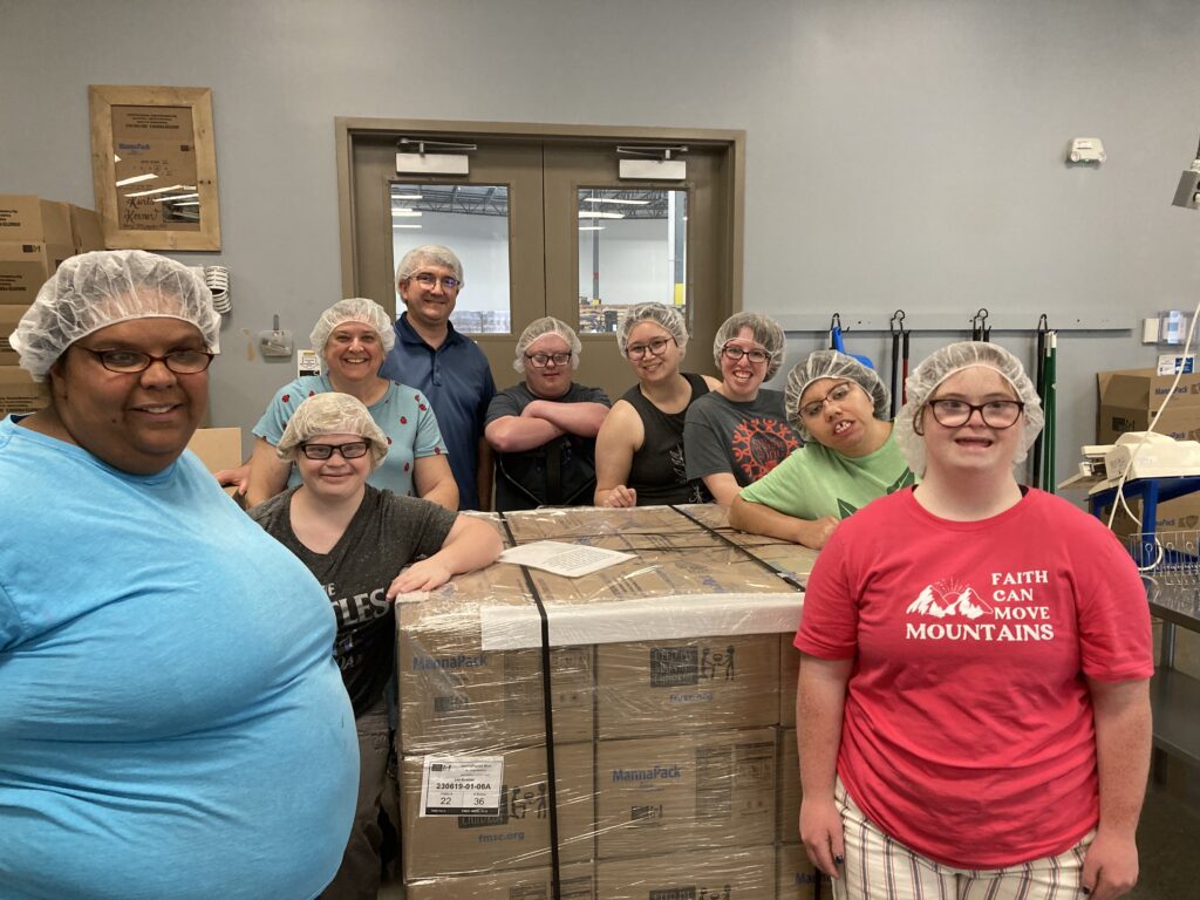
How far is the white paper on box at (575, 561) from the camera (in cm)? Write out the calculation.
Endpoints: (504, 550), (621, 564)
Physical span ≈ 25.3 cm
Apparent span = √((621 - 504)² + (564 - 550)²) = 118 px
Focal length ≈ 780 px
Depth = focal length × physical span / apparent span = 780 × 25.3 / 118 = 167.2 cm
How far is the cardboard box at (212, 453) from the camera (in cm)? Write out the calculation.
Endpoints: (188, 447), (242, 447)
Physical span ≈ 22.4 cm
Apparent span = 242 - 188 = 54 px
Depth = focal length × physical span / apparent span = 780 × 22.4 / 54 = 323.6 cm
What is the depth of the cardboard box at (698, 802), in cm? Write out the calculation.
Endpoints: (596, 801), (777, 786)
Physical span ≈ 33.8 cm
Apparent span = √((777 - 596)² + (801 - 786)²) = 182 px
Depth = focal length × physical span / apparent span = 780 × 33.8 / 182 = 144.9 cm
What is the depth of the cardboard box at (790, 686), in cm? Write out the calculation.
Endpoints: (790, 633), (788, 728)
Physical span ≈ 17.6 cm
Apparent span = √((790 - 788)² + (728 - 633)²) = 95 px
Depth = focal length × physical span / apparent span = 780 × 17.6 / 95 = 144.5 cm
